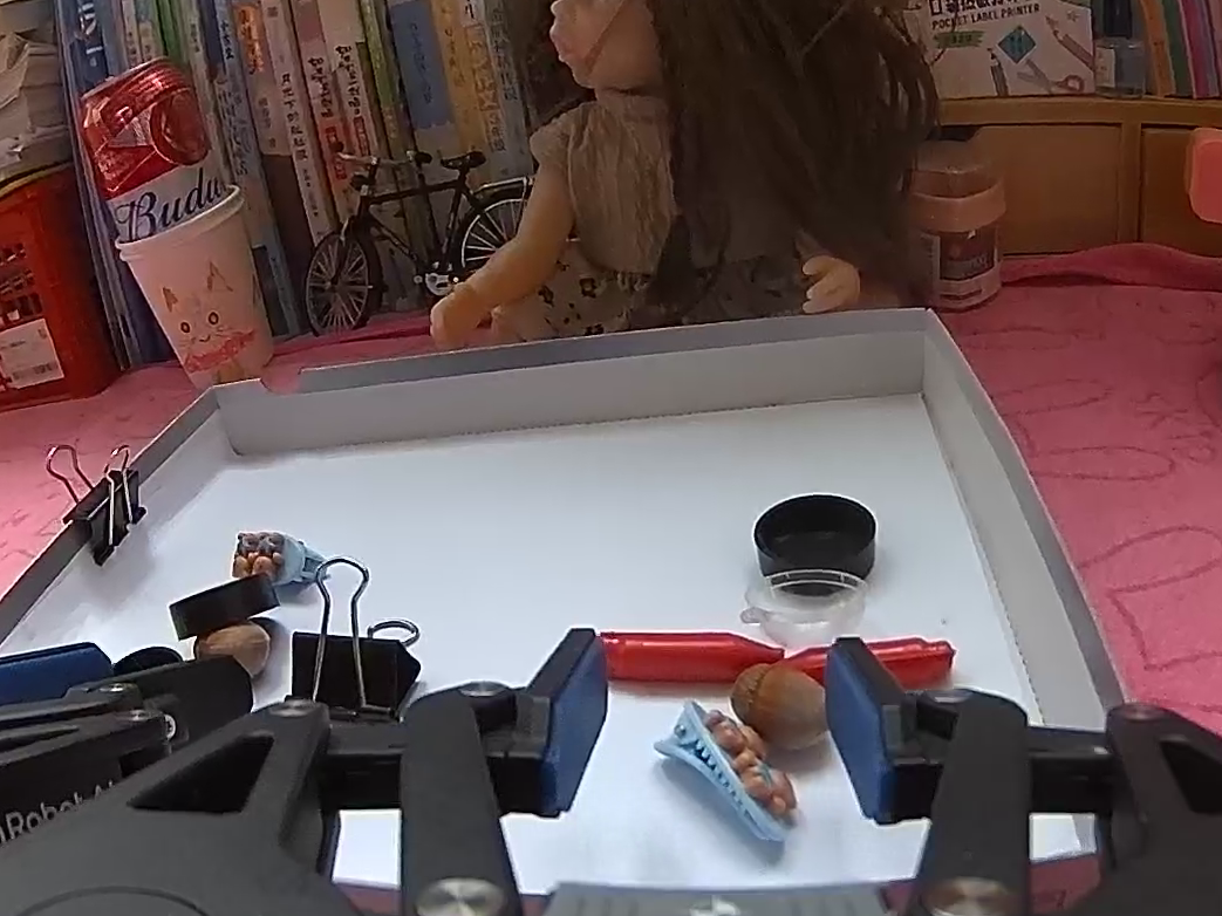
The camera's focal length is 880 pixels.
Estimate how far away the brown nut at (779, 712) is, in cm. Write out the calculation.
Physical size ≈ 1.9 cm
Opposite edges: (779, 664), (779, 749)
Apparent size = 749 − 664 = 85 px
Depth = focal length × physical size / apparent size = 880 × 1.9 / 85 = 19.7 cm
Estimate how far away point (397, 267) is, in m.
0.466
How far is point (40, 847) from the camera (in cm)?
5.0
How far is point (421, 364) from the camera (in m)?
0.329
